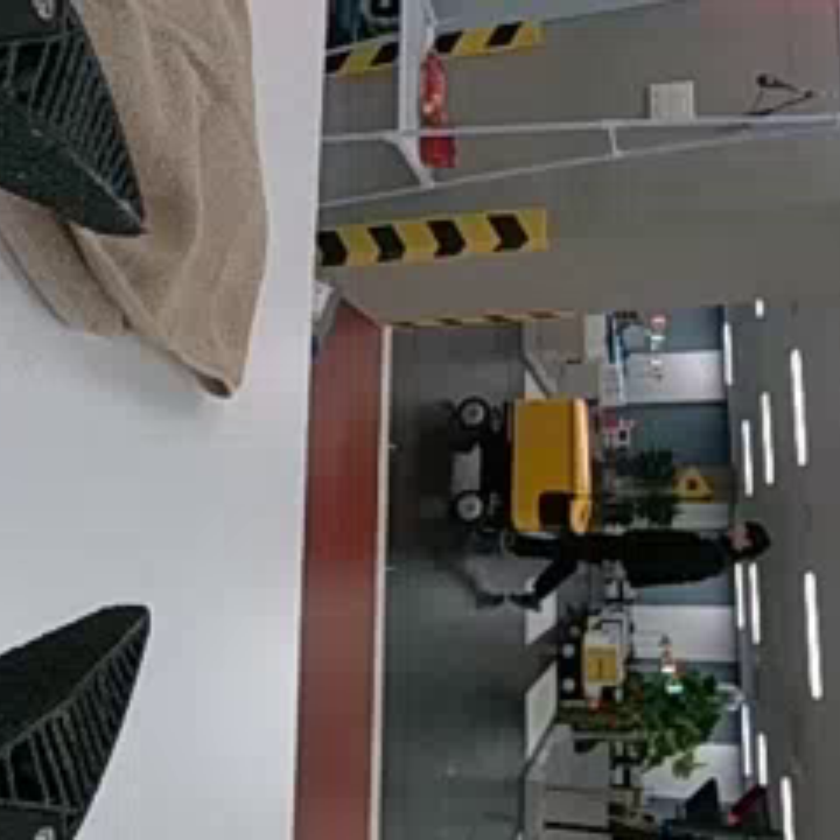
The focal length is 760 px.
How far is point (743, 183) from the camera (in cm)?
205.3
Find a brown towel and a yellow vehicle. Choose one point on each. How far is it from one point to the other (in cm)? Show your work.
Brown towel: at (169, 285), depth ≈ 38.5 cm
Yellow vehicle: at (523, 460), depth ≈ 415.6 cm
Difference across the image ≈ 64.1 cm
Depth difference = 415.6 - 38.5 = 377.1 cm
Distance = √(difference across the image² + depth difference²) = √(64.1² + 377.1²) = 382.5 cm
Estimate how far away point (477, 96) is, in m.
2.330
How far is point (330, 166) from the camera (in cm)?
238.9
